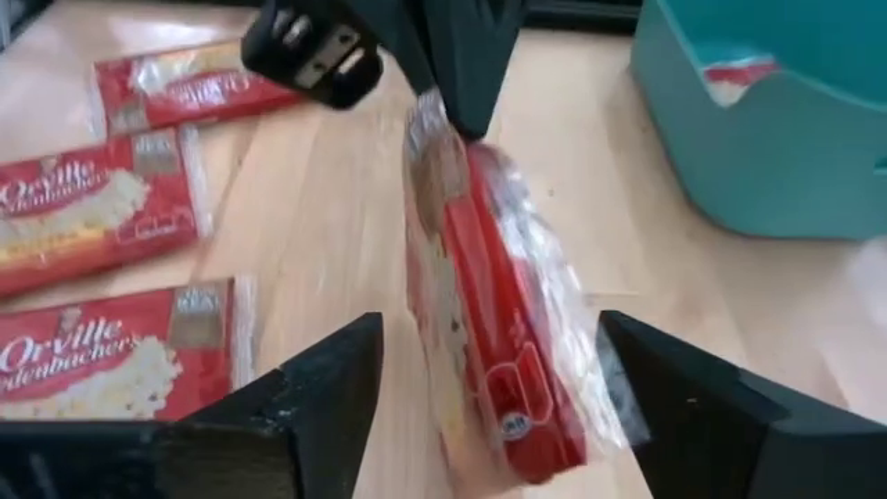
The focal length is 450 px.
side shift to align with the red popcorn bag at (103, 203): left by 22.3 centimetres
